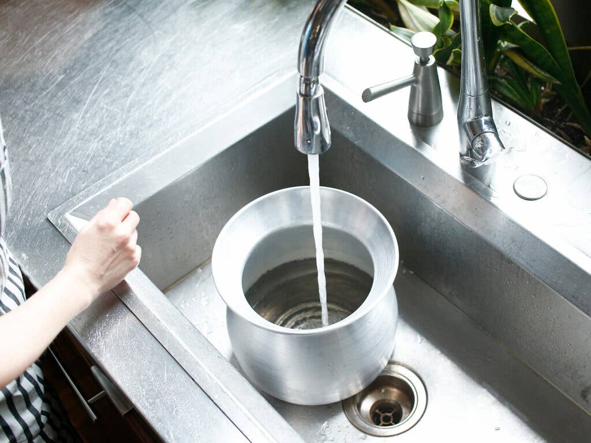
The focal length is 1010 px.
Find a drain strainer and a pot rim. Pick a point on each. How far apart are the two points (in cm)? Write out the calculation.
Drain strainer: pixel (388, 402), depth ≈ 141.9 cm
Pot rim: pixel (316, 330), depth ≈ 120.8 cm
Offset across the image ≈ 16.3 cm
Depth offset = 141.9 - 120.8 = 21.1 cm
Distance = √(offset across the image² + depth offset²) = √(16.3² + 21.1²) = 26.7 cm
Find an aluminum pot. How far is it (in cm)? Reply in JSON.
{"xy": [313, 348], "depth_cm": 124.3}
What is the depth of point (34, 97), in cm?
159.6
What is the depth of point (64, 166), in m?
1.478
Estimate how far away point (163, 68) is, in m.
1.613
